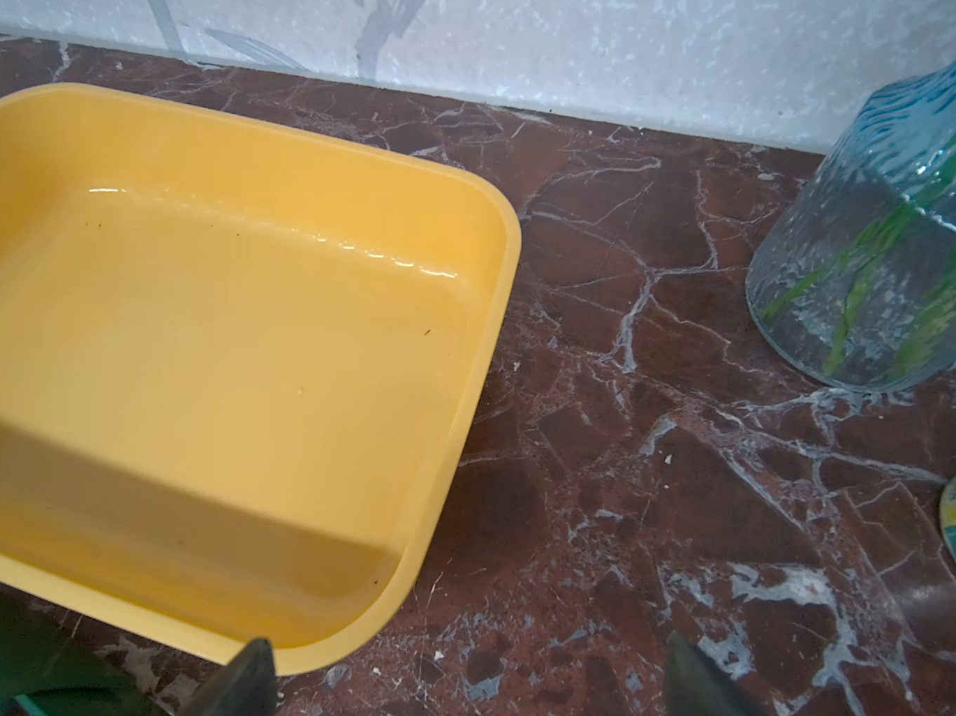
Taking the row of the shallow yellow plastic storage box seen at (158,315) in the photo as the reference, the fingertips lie below it.
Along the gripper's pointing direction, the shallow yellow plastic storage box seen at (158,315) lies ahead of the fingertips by 233 mm.
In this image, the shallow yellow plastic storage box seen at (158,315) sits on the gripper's left.
